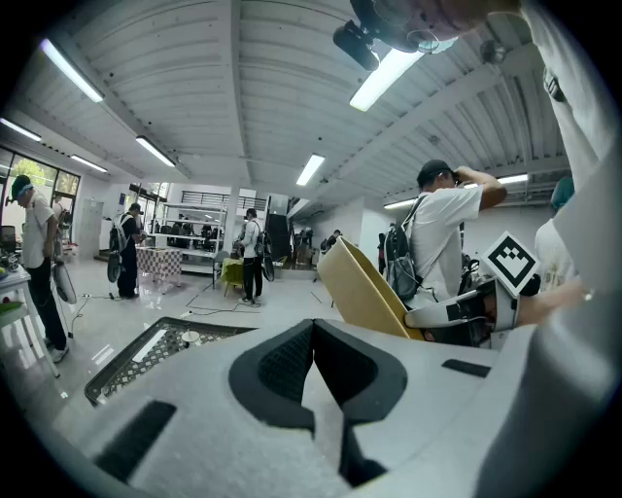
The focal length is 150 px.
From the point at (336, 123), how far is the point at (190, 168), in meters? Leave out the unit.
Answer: 3.91
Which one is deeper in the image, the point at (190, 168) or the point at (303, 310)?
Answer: point at (190, 168)
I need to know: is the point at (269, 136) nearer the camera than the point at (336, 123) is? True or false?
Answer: false
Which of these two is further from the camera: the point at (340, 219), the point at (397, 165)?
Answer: point at (340, 219)
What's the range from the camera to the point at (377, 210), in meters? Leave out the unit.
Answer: 4.25
